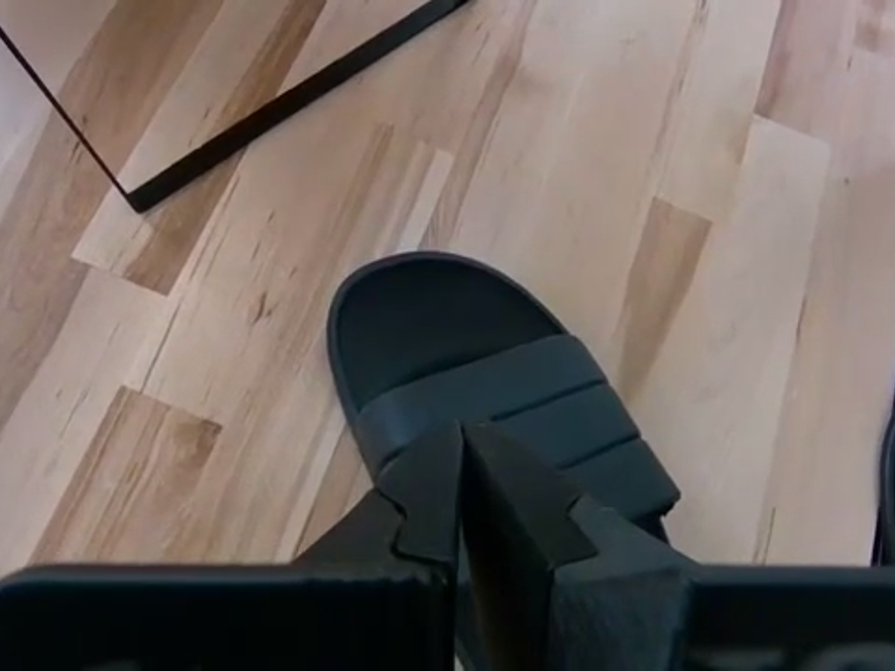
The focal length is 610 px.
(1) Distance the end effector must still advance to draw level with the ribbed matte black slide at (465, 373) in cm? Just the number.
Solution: 9.3
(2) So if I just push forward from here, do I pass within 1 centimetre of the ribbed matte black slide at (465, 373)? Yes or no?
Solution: no
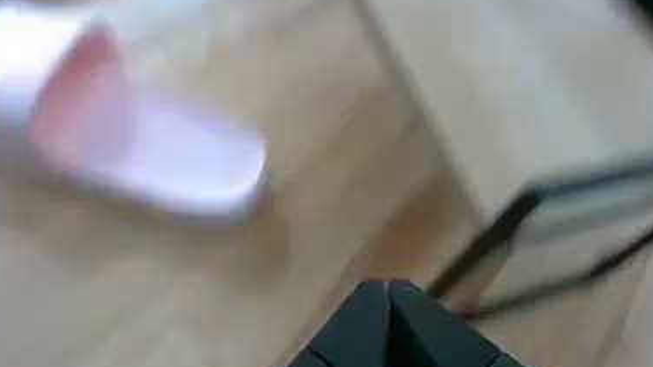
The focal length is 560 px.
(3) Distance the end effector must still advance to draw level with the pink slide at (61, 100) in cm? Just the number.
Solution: 25.1
